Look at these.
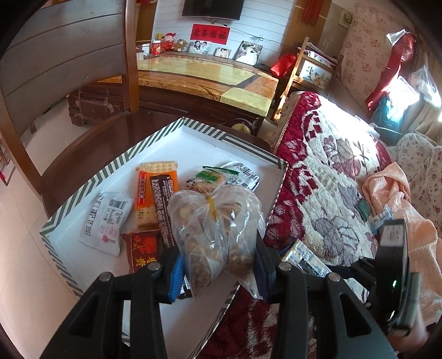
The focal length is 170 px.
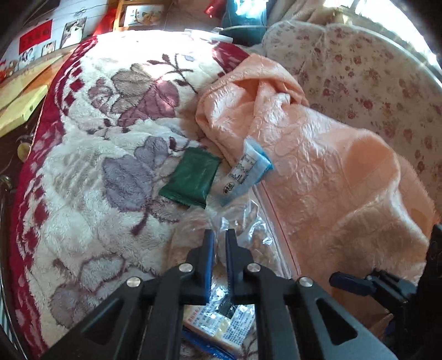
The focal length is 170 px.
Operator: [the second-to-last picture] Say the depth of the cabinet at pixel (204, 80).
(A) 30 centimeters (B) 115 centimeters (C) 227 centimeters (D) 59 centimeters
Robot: D
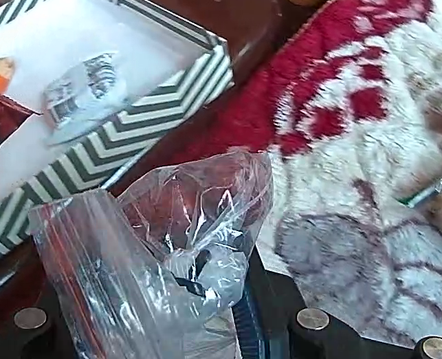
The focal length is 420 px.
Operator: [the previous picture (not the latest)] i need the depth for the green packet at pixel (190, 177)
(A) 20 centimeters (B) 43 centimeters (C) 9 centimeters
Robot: A
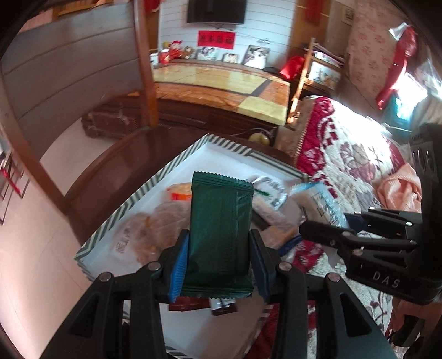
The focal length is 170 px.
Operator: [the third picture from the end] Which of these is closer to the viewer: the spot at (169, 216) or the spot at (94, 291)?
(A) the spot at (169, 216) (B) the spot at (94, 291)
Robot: B
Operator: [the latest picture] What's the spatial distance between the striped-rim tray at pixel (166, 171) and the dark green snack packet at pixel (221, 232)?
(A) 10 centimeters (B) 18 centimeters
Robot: B
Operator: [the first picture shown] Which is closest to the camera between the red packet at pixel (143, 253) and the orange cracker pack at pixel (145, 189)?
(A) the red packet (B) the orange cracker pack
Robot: A
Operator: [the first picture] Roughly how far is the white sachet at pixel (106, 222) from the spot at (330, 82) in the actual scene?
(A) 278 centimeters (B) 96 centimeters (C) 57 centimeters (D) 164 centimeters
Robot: D
